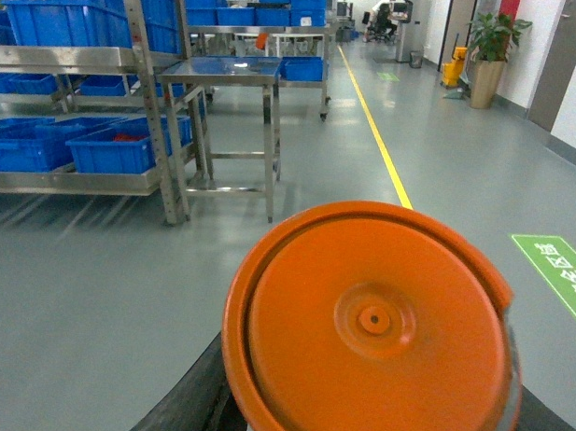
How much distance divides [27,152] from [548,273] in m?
2.53

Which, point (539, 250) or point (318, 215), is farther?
point (539, 250)

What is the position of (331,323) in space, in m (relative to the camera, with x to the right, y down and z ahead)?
(0.008, 0.019, 0.066)

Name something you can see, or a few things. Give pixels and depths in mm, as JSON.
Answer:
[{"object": "orange cap", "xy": [372, 320], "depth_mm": 65}]

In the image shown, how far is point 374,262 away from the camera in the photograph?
0.07 meters

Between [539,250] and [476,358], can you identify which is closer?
[476,358]

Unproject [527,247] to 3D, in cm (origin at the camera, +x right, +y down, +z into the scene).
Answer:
(124.0, 16.7, 190.5)

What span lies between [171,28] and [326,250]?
241.5 cm

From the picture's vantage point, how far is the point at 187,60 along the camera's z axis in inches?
87.05

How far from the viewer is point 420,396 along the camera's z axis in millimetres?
63

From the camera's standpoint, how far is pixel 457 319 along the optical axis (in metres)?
0.07

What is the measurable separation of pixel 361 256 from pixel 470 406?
0.03 meters

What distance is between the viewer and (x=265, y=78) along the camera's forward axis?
171.6 cm

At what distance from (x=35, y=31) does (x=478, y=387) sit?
6.290 ft

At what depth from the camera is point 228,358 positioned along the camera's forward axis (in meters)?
0.07

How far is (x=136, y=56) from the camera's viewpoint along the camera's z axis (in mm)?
1628

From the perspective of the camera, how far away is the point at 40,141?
5.891ft
